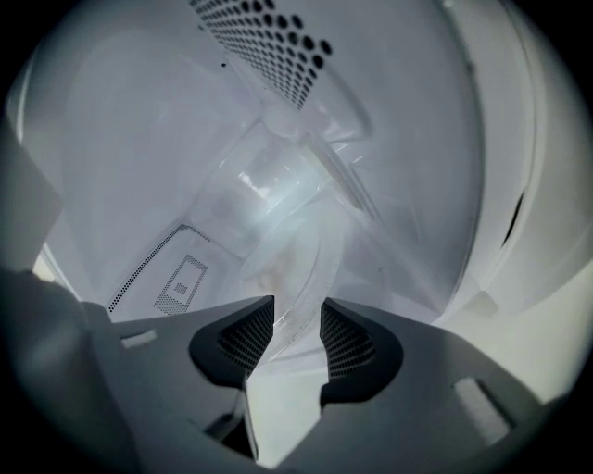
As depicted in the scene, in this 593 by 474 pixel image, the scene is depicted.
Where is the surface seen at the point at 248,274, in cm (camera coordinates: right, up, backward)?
(-9.9, -7.9, -26.6)

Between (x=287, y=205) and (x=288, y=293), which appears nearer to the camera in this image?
(x=288, y=293)

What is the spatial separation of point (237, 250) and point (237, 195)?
140 millimetres

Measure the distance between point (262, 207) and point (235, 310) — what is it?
0.26 meters

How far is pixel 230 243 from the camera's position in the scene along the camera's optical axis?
33.3 centimetres

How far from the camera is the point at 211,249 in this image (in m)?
0.31

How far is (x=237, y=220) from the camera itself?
0.31 m

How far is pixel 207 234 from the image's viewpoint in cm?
30.3

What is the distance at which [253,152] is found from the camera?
9.21 inches

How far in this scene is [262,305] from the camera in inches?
3.64

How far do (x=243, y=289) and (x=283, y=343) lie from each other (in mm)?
150

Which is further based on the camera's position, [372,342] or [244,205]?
[244,205]

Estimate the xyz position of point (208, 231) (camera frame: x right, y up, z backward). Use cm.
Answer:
(-21.7, 0.8, -30.2)

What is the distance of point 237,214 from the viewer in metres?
0.30

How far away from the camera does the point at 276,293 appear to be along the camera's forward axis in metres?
0.18

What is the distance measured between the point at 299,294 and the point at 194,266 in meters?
0.25

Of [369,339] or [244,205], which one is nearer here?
[369,339]

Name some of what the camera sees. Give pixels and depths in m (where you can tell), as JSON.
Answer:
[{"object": "small vent grille", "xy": [177, 282], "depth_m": 0.212}, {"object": "clear glass turntable plate", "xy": [306, 255]}]
